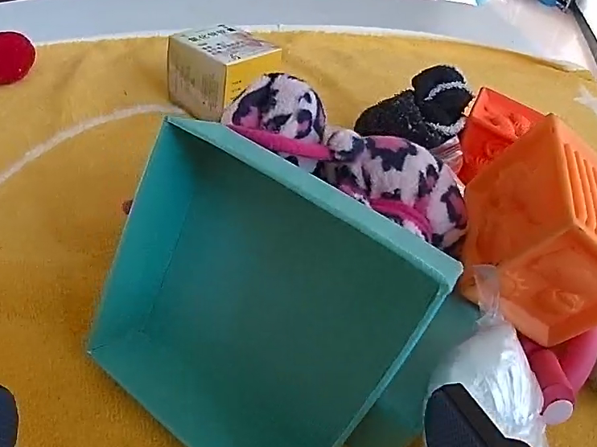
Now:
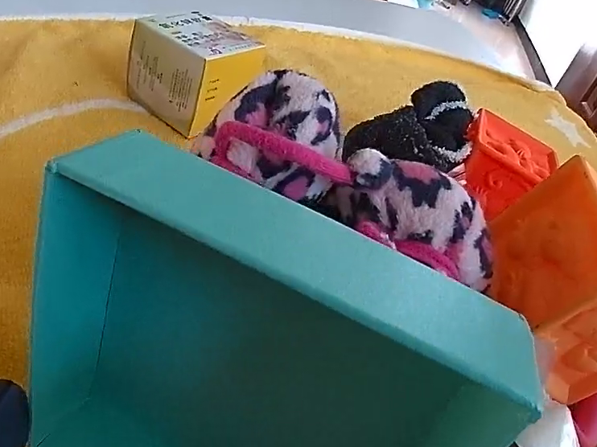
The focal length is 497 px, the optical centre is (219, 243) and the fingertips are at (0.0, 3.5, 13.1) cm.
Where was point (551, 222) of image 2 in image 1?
[521, 175]
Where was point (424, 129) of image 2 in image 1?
[418, 108]
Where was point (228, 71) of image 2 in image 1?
[247, 73]
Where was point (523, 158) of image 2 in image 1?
[519, 128]
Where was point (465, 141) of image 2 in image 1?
[461, 116]
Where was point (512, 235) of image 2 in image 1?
[492, 189]
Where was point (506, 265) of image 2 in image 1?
[486, 214]
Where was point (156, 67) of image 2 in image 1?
[189, 74]
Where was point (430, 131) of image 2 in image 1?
[424, 109]
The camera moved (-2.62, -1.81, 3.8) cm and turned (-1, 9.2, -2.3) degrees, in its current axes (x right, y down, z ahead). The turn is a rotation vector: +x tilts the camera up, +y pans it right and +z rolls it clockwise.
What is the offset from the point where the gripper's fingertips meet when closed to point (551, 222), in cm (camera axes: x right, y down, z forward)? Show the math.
Same point in image 1: (521, 175)
Lens distortion: too large to triangulate
Depth by eye: about 13.9 cm
Right of the camera: about 11.1 cm
Down from the camera: about -0.7 cm
From the fingertips = (right, down, depth) - fingertips = (11.1, -0.7, 13.9) - (0.0, 3.5, 13.1) = (11.1, -4.2, 0.8) cm
Between the fingers? no
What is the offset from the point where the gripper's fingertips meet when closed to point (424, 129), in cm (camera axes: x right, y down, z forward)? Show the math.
Same point in image 1: (418, 108)
Lens distortion: noticeable, but triangulation still works here
Without the rotation = (418, 108) rotated by (1, -9.2, 2.3) degrees = (336, 112)
Parallax in x = 336 - 424 = -88 px
Pixels from centre = 336 - 219 = 117 px
Depth = (focal length * move right - pixels from centre * move ahead) / parallax = (497 * (-2.62) - 117 * 3.8) / (-88) = (-1302.14 - 444.6) / (-88) = -1746.74 / (-88) = 19.8 cm
Right of the camera: about 8.8 cm
Down from the camera: about -4.9 cm
From the fingertips = (right, down, depth) - fingertips = (8.8, -4.9, 19.8) - (0.0, 3.5, 13.1) = (8.8, -8.4, 6.7) cm
Between the fingers? no
